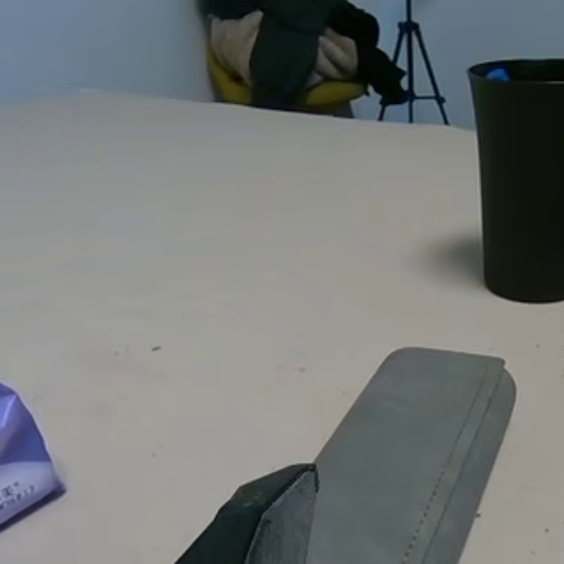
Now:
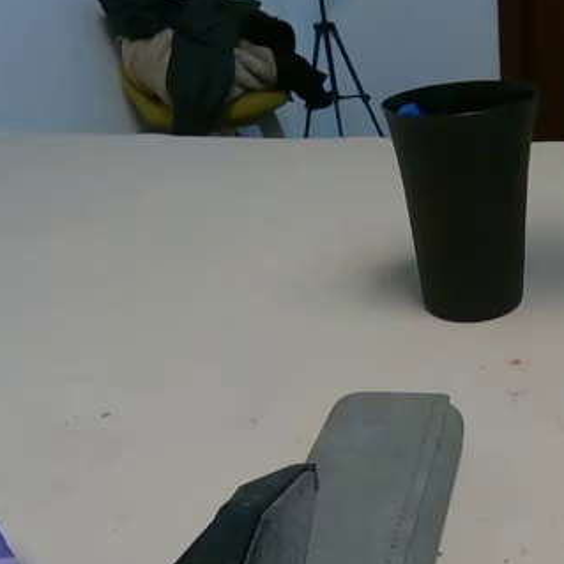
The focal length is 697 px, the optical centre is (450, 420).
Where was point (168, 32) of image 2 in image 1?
[258, 14]
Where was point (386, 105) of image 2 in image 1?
[474, 70]
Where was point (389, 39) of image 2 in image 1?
[471, 45]
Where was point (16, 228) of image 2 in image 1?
[91, 175]
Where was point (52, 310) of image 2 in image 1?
[116, 249]
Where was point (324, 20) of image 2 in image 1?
[409, 19]
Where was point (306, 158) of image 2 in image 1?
[380, 139]
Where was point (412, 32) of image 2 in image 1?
[495, 40]
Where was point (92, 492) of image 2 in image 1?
[135, 417]
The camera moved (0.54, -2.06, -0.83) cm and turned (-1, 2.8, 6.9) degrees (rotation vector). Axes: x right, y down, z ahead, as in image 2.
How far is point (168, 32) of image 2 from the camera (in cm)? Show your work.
Match in image 1: (258, 14)
Lens distortion: too large to triangulate
Depth ≈ 150.6 cm
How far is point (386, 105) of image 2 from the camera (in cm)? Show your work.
Match in image 1: (474, 70)
Lens distortion: small
Without the rotation = (474, 70) rotated by (1, -2.8, -6.9) degrees = (397, 56)
Disparity in y = 56 - 105 = -49 px
Pixels from centre = 56 - 420 = -364 px
Depth = (focal length · move down - pixels from centre · move ahead) / disparity = (697 · (-2.06) - (-364) · (-0.83)) / (-49) = (-1435.82 - 302.12) / (-49) = -1737.94 / (-49) = 35.5 cm
